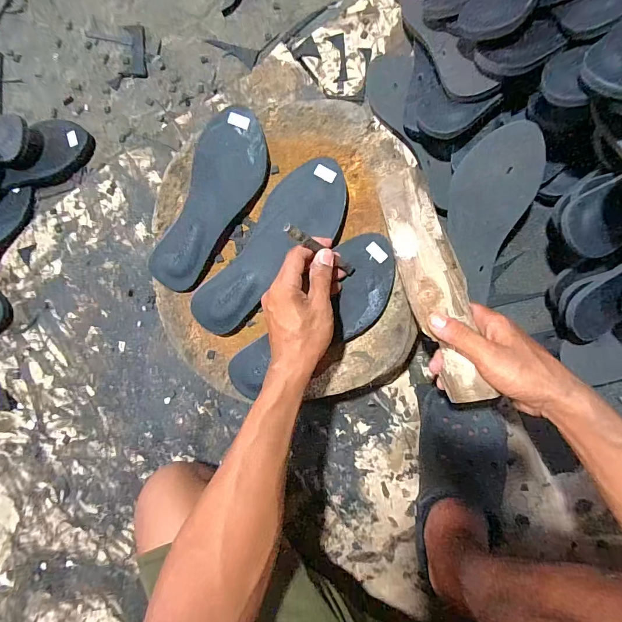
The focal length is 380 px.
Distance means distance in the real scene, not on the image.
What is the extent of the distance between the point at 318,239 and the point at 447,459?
1.034 ft

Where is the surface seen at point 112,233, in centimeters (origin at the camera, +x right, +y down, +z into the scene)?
(-29.7, -11.5, 56.6)

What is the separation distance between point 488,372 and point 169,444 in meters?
0.445

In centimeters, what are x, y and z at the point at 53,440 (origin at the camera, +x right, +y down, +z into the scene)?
(-39.4, 19.7, 57.9)

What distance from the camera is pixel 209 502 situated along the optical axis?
0.318 metres

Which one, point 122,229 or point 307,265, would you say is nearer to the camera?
point 307,265

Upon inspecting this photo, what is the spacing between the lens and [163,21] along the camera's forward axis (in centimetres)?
55.5

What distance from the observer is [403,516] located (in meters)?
0.523

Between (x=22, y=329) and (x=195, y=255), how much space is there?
34.9 centimetres

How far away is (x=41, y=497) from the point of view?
57.9 cm

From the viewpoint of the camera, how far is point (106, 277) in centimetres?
57.0

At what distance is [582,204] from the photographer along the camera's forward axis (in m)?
0.393

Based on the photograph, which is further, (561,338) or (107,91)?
(107,91)

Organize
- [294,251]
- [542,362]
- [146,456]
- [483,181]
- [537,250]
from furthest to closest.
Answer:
[146,456], [537,250], [483,181], [294,251], [542,362]

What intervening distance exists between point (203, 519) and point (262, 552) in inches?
2.19

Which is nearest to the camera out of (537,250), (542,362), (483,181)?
(542,362)

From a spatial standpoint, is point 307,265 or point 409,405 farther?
point 409,405

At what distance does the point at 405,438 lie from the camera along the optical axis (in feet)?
1.720

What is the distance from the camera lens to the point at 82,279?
57.3 centimetres

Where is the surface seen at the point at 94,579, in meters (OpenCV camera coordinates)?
(-0.325, 0.403, 0.568)

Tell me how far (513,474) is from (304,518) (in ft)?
0.955

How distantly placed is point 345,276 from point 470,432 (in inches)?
9.86

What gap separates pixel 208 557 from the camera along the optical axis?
29.4cm
